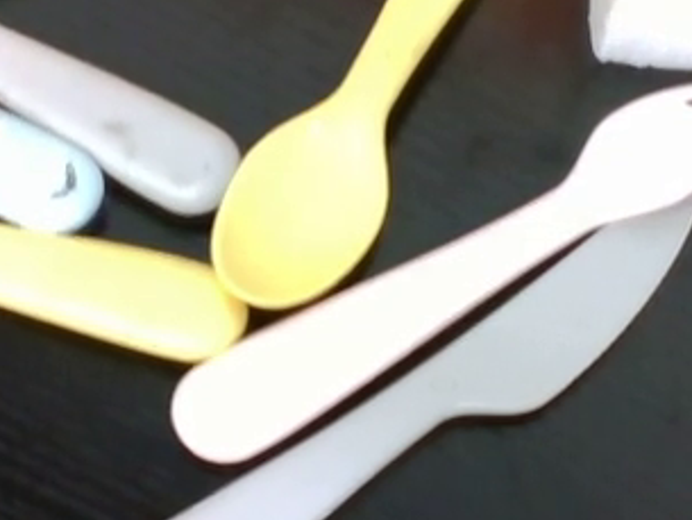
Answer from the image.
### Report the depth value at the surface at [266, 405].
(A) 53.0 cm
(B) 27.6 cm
(B)

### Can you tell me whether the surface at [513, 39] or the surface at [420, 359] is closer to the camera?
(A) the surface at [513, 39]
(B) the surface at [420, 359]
(B)

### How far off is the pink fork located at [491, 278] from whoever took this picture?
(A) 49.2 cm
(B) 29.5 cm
(B)

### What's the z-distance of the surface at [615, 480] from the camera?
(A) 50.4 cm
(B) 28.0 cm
(B)

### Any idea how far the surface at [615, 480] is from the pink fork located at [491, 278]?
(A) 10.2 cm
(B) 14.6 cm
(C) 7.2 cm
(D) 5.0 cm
(D)

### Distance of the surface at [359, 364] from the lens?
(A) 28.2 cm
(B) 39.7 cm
(A)

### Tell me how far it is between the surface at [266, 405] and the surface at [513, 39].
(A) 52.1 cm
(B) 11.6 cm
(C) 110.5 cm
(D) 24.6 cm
(B)

